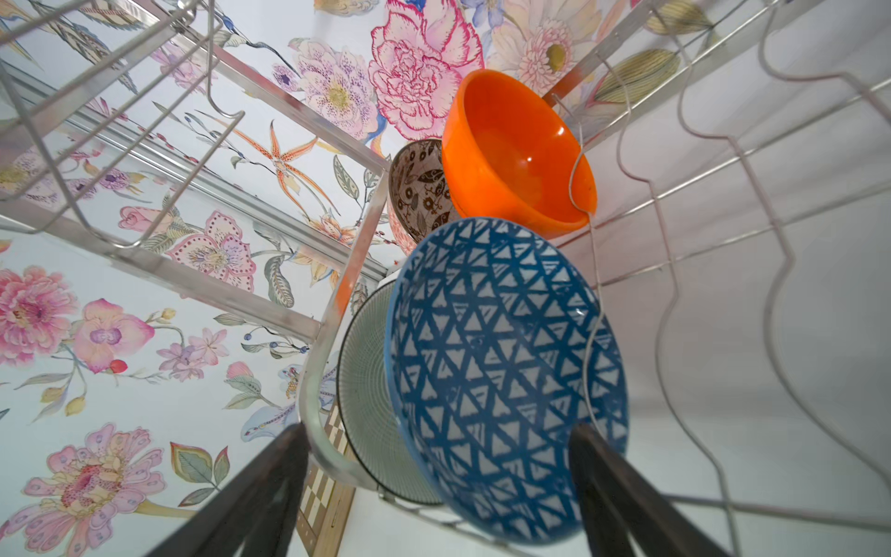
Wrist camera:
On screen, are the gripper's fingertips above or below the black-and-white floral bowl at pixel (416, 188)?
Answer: below
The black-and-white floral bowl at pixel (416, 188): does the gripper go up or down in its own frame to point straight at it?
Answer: up
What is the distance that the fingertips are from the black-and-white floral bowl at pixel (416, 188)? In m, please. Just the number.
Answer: 0.218
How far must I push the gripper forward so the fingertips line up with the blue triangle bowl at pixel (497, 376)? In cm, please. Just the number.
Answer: 6.3
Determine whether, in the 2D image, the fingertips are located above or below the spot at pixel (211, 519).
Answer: above
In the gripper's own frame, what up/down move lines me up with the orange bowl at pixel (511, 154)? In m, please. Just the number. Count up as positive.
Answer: 0.054
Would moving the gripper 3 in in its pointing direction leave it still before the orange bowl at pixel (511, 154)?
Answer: yes
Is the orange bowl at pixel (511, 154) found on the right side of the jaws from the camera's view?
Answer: yes
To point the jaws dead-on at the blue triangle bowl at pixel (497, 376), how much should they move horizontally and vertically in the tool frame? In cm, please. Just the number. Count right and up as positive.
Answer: (3.2, -3.6)
